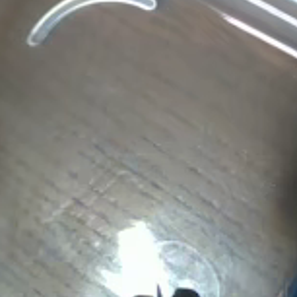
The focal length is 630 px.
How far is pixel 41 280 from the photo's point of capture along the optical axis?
0.152m

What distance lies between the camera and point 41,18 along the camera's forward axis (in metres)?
0.146

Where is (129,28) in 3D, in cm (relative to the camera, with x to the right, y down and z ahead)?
(-0.4, -2.7, 14.0)

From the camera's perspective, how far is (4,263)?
15.5cm

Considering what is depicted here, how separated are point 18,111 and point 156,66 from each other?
0.036 m

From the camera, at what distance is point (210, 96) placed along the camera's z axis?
13.5cm

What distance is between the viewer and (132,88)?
141mm

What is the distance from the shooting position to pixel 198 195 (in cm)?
13.8

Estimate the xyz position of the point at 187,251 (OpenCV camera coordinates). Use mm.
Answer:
(9, 22, 140)

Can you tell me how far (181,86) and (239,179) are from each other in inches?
0.93

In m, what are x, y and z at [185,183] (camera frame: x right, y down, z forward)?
(0.008, 0.007, 0.139)

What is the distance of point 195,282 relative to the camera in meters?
0.140

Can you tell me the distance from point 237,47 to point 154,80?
20 millimetres

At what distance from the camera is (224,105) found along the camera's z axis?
135 millimetres

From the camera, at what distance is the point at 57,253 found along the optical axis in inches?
5.91

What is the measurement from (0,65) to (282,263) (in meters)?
0.079

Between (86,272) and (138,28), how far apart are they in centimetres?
5.8
